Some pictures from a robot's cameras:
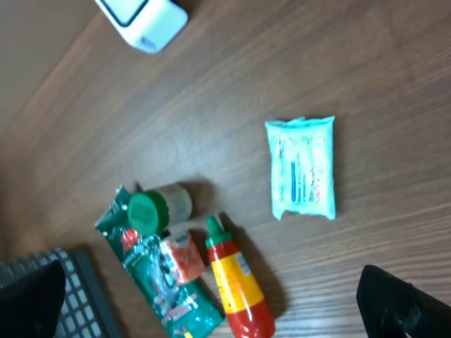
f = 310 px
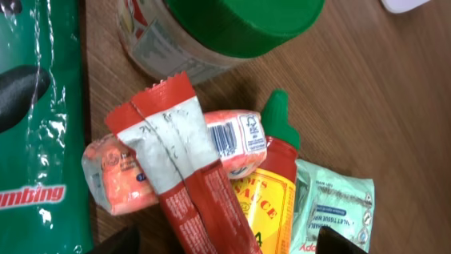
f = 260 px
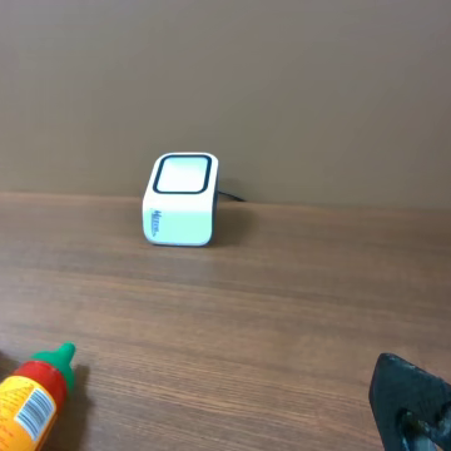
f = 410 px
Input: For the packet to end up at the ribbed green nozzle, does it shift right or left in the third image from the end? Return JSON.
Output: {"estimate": "left"}
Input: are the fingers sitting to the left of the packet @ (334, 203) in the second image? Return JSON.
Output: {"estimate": true}
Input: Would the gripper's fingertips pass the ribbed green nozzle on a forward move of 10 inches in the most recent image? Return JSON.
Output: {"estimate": true}
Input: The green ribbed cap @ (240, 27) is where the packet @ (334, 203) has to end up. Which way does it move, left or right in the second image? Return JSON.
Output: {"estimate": "left"}
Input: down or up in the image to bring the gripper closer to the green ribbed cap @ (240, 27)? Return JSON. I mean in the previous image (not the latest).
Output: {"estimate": "up"}
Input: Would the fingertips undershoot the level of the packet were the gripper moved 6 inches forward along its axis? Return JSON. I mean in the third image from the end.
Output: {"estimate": true}
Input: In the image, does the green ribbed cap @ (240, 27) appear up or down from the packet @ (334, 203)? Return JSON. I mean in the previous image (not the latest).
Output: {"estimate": "up"}
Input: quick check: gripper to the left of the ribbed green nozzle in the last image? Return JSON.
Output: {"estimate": false}
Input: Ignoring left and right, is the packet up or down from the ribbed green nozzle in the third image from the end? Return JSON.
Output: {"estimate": "up"}
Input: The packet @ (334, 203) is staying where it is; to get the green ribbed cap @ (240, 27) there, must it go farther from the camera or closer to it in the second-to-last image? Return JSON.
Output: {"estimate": "farther"}
